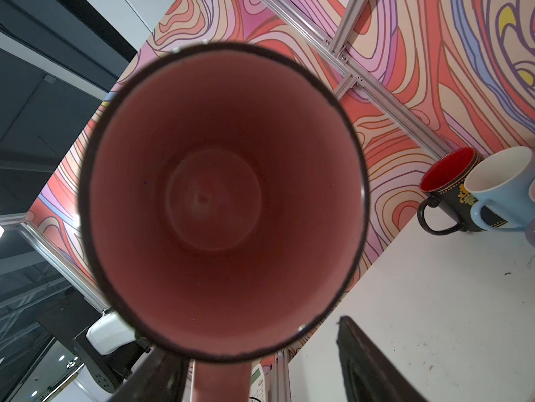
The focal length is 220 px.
### Determine if the end effector, advanced 4 inches along its pointing direction, would still be short of the blue mug seen at (501, 190). Reply YES or NO.
YES.

### Relative to the gripper, is the blue mug seen at (501, 190) on the left? Reply YES or NO.
NO.

